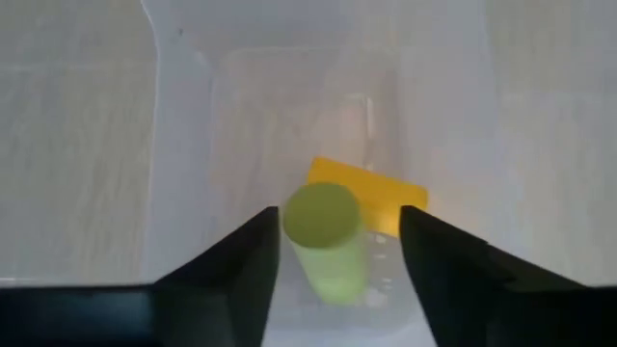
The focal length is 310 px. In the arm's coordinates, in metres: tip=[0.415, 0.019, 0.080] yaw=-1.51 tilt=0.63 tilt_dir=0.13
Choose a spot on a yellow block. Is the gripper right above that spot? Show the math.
Yellow block: at (371, 197)
Going straight down, the gripper lands at: (338, 225)
Gap right in the picture ≈ 0.018 m
Gap up in the picture ≈ 0.019 m
Picture right, in the arm's axes = (cos(yaw), sin(yaw)) = (cos(-1.51), sin(-1.51)) = (0.061, -0.998)
Picture up, in the arm's axes = (-sin(yaw), cos(yaw)) = (0.998, 0.061)
Move = gap right * picture right + gap up * picture up = 0.018 * (0.061, -0.998) + 0.019 * (0.998, 0.061) = (0.020, -0.017) m
New position = tip + move = (0.415, 0.019) + (0.020, -0.017) = (0.435, 0.002) m
Distance to move = sqrt(0.020^2 + (-0.017)^2) = 0.026 m
Lined up (within 0.02 m)? 0.026 >= 0.02, so no
